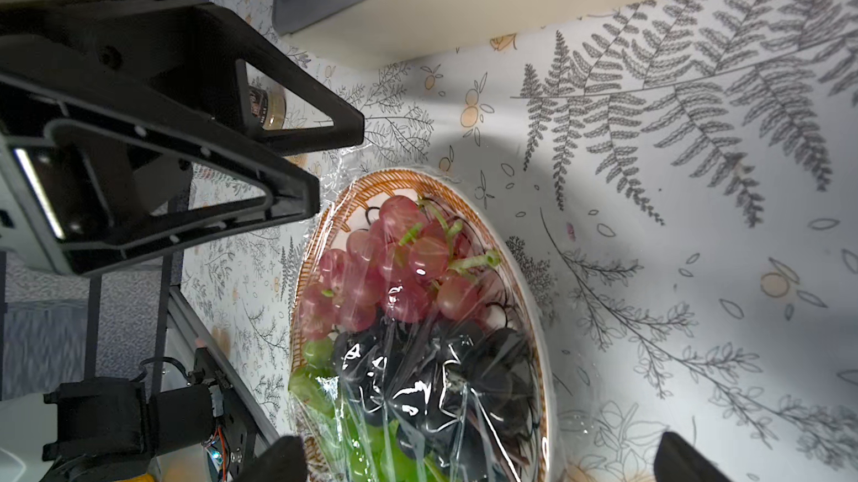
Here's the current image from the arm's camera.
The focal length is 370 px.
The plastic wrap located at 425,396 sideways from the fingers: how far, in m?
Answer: For the plastic wrap located at 425,396: 0.021 m left.
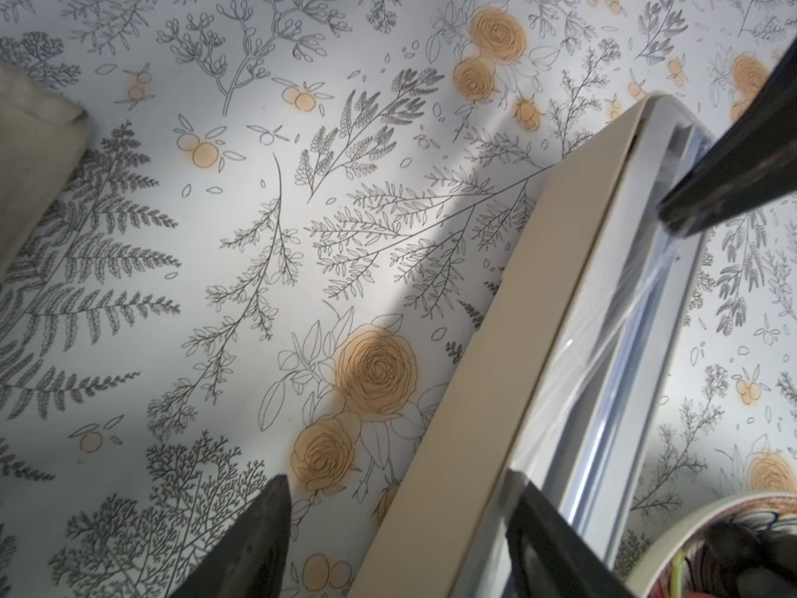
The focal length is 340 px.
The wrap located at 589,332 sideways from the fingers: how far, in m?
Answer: For the wrap located at 589,332: 0.064 m right.
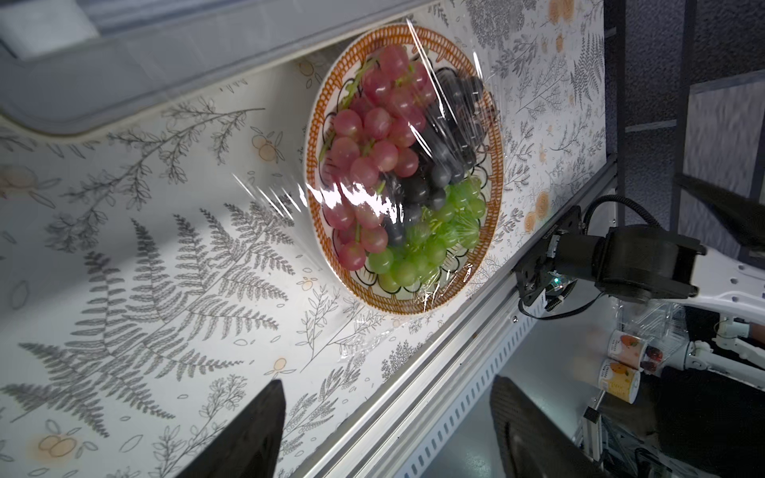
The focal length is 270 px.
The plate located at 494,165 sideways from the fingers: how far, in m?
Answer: For the plate located at 494,165: 0.108 m right.
